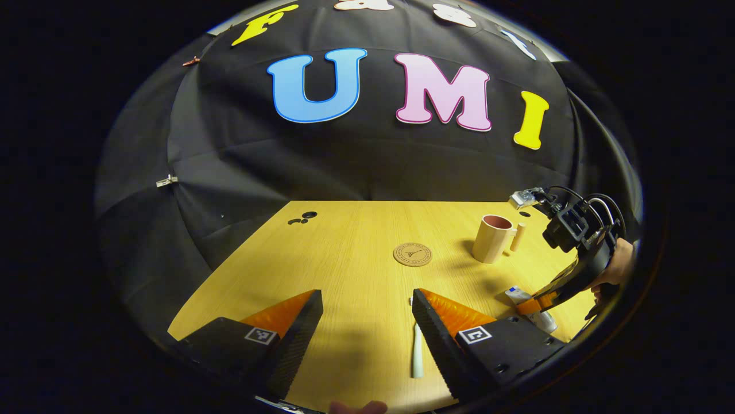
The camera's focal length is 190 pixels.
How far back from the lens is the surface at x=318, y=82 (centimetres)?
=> ~42.5 cm
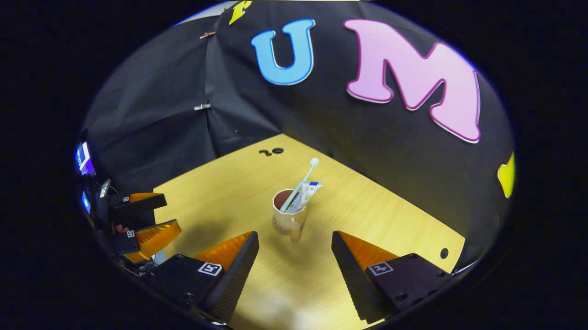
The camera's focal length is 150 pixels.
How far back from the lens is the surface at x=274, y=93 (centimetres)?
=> ~56.1 cm
